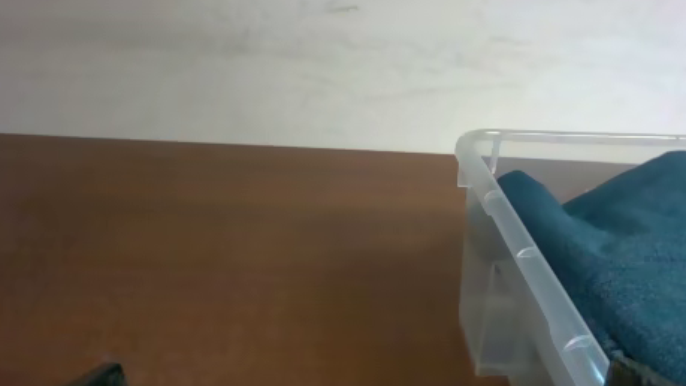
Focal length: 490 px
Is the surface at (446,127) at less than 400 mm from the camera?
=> no
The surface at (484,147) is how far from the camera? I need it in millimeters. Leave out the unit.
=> 321
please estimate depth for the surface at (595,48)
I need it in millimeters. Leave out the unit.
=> 558
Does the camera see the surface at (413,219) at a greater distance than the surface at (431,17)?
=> no
